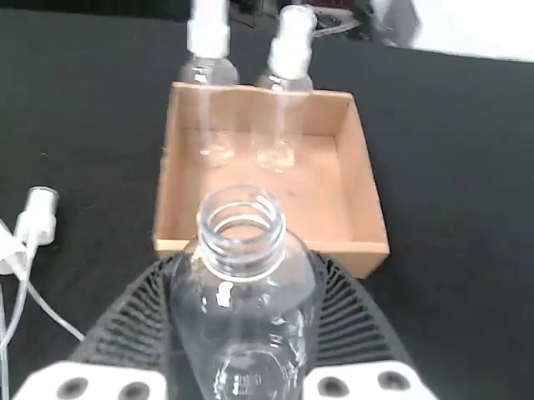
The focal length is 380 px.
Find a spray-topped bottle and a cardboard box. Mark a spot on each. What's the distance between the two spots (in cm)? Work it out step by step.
Spray-topped bottle: at (282, 133), depth ~ 32.4 cm
Cardboard box: at (327, 195), depth ~ 32.2 cm
Gap across the image ~ 6.5 cm
Depth gap = 32.4 - 32.2 = 0.2 cm
Distance = sqrt(gap across the image**2 + depth gap**2) = sqrt(6.5**2 + 0.2**2) = 6.5 cm
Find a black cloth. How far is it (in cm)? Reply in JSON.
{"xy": [447, 120], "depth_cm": 36.6}
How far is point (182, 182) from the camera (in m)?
0.316
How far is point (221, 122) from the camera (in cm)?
32.3
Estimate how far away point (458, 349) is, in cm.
26.6
